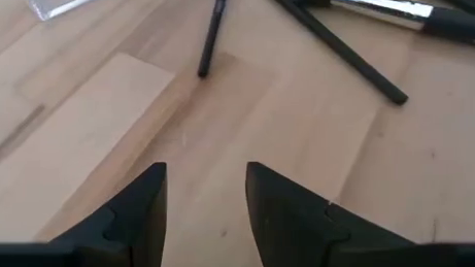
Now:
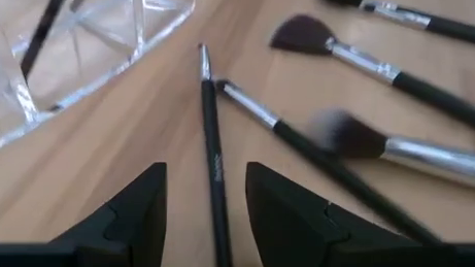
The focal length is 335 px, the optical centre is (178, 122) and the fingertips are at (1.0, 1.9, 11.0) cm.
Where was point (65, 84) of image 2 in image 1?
out of view
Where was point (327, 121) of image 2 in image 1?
out of view
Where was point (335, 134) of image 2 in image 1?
out of view
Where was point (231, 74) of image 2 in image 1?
out of view
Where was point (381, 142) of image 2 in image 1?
out of view
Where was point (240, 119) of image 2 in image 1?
out of view
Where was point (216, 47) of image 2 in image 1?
out of view
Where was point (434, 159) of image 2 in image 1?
[368, 3]
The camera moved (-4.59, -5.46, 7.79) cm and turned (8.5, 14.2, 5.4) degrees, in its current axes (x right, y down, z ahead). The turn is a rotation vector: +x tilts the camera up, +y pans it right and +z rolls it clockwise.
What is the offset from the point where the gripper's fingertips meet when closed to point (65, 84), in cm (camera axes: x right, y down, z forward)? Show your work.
Same point in image 1: out of view, so can't triangulate
Estimated depth: about 16.7 cm
Right of the camera = (x - centre x) * depth / focal length = (65 - 178) * 16.7 / 335 = -5.6 cm
Down from the camera = (y - centre y) * depth / focal length = (84 - 122) * 16.7 / 335 = -1.9 cm
Offset = (right, down, depth) - fingertips = (-5.6, -1.9, 16.7) - (1.0, 1.9, 11.0) = (-6.6, -3.8, 5.7) cm
Would the fingertips close on that exact spot? no
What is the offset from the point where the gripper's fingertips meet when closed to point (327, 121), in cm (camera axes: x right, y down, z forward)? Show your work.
Same point in image 1: out of view, so can't triangulate
Estimated depth: about 14.3 cm
Right of the camera = (x - centre x) * depth / focal length = (327 - 178) * 14.3 / 335 = 6.4 cm
Down from the camera = (y - centre y) * depth / focal length = (121 - 122) * 14.3 / 335 = 0.0 cm
Offset = (right, down, depth) - fingertips = (6.4, 0.0, 14.3) - (1.0, 1.9, 11.0) = (5.4, -1.9, 3.3) cm
Would the fingertips close on that exact spot? no
